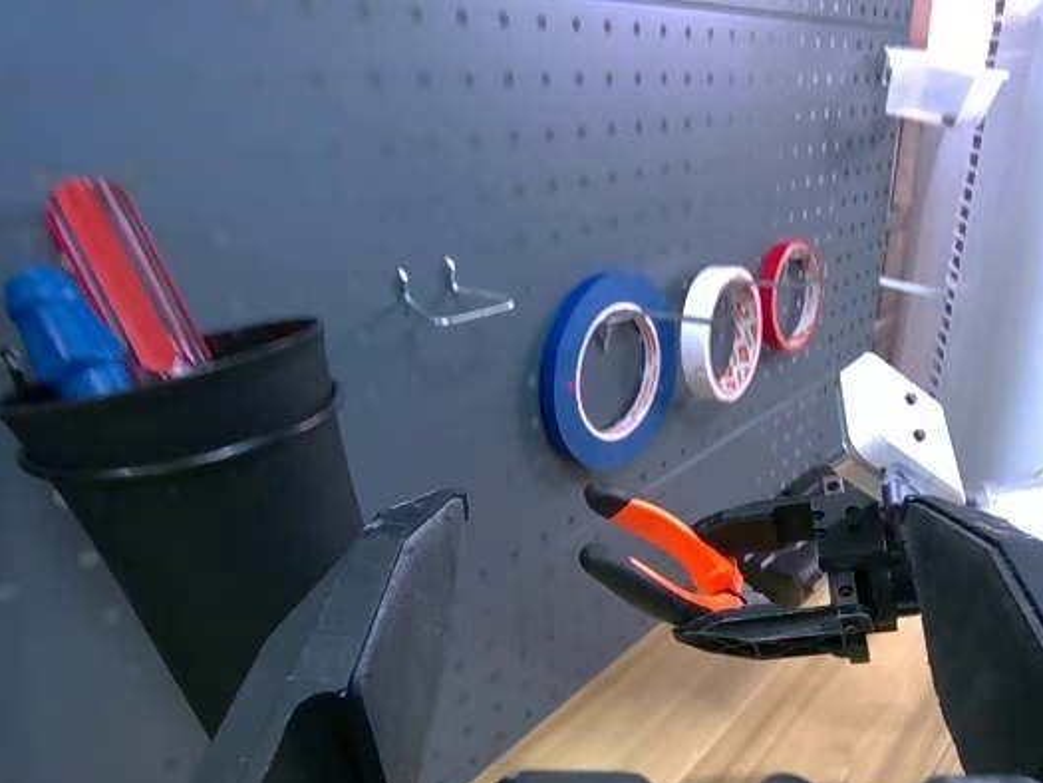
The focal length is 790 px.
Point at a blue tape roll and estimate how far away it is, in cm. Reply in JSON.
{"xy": [600, 448], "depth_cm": 46.5}
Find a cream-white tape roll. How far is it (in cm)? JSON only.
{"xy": [720, 283], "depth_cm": 49.9}
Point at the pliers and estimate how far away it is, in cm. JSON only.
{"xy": [853, 531], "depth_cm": 34.3}
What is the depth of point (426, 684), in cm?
10.7
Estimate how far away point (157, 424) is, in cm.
18.8
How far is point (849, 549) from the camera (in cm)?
33.7
